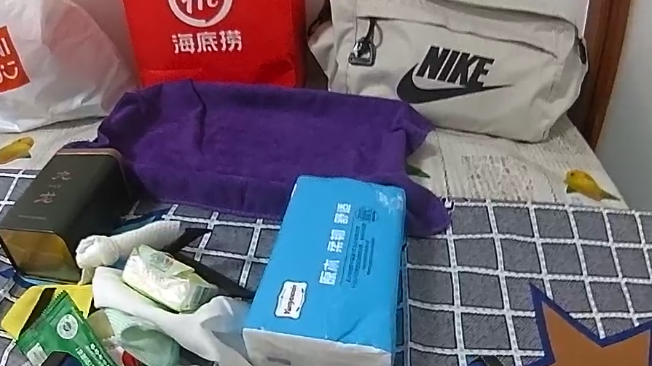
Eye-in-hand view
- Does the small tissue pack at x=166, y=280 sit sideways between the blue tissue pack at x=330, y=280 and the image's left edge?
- Yes.
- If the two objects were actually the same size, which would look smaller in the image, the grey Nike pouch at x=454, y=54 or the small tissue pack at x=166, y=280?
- The grey Nike pouch.
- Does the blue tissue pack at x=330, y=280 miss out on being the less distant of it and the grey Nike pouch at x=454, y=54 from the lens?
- No.
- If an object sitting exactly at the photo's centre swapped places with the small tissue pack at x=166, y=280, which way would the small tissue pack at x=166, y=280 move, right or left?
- Right.
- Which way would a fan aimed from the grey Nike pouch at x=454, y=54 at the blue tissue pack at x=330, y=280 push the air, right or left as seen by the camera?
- Left.
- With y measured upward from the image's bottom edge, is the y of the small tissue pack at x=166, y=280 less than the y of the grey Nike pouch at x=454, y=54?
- Yes.
